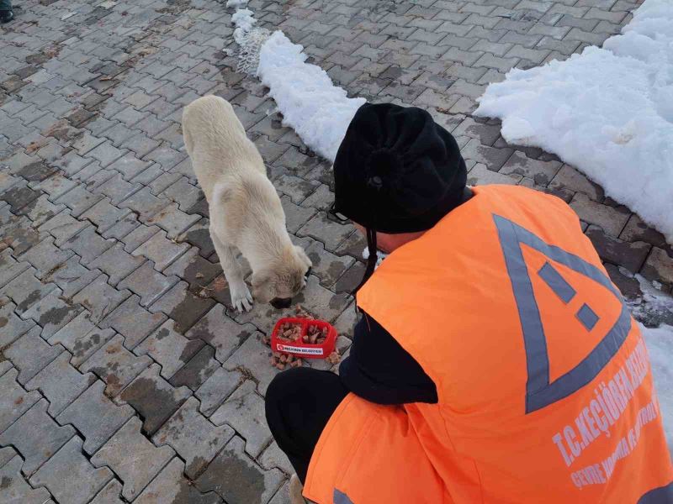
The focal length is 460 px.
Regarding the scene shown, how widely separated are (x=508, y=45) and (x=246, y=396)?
537cm

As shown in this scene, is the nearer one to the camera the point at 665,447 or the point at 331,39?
the point at 665,447

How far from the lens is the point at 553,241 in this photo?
60.4 inches

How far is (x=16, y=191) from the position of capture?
5469mm

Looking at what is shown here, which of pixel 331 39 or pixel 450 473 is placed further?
pixel 331 39

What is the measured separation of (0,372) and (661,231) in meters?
5.50

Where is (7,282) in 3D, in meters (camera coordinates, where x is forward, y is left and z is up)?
(4.45, 3.18, -0.30)

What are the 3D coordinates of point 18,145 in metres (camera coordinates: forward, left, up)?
(6.13, 4.24, 1.42)

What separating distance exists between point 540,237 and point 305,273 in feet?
6.84

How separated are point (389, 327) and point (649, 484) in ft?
3.42

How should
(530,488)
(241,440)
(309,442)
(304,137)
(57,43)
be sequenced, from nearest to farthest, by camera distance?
(530,488) < (309,442) < (241,440) < (304,137) < (57,43)

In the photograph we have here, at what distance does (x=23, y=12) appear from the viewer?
9695 mm

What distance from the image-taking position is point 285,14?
761 centimetres

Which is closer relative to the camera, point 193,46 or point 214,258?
point 214,258

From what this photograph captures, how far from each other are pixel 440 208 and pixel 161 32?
8129 millimetres

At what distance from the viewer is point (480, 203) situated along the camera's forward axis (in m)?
1.54

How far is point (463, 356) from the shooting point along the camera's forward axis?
52.6 inches

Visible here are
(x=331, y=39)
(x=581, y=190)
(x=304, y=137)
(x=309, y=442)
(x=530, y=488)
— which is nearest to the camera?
(x=530, y=488)

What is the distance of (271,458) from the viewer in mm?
2951

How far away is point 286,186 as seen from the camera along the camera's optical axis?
482cm

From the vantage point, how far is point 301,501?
8.34 feet

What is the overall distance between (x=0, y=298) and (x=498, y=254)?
4669 mm

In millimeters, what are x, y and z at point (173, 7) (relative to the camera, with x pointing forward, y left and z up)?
(8727, 3088, 4651)
